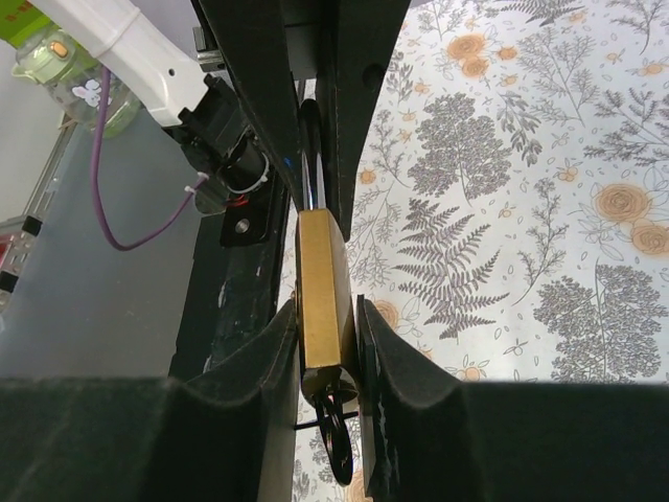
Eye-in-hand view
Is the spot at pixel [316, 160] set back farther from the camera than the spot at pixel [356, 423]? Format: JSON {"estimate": false}
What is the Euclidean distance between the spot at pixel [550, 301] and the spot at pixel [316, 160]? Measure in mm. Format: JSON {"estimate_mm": 272}
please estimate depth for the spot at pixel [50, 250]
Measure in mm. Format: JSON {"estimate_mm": 679}
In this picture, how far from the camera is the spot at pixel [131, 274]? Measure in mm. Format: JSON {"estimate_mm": 570}
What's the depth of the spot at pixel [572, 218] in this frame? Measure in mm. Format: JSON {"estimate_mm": 364}
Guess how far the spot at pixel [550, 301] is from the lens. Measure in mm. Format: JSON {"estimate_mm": 340}
